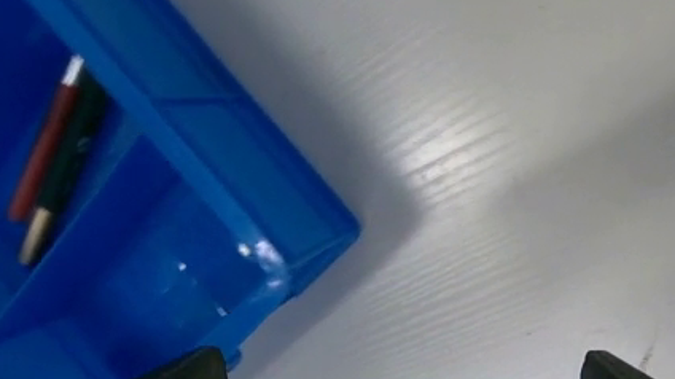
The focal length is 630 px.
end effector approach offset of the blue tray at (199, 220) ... 5.9 inches
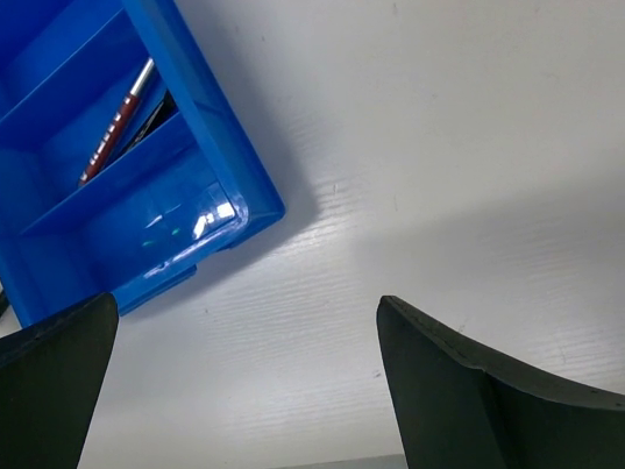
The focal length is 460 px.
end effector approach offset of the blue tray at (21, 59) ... 12.0 inches
